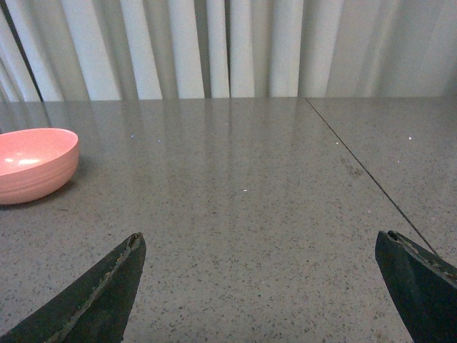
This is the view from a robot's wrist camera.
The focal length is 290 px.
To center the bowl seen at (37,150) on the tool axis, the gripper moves 11 in left and 4 in down.
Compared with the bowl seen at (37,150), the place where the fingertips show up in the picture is lower.
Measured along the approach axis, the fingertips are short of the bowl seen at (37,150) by 11 in.
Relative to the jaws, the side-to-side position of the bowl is 11 in left.
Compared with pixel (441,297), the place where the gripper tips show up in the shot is higher.
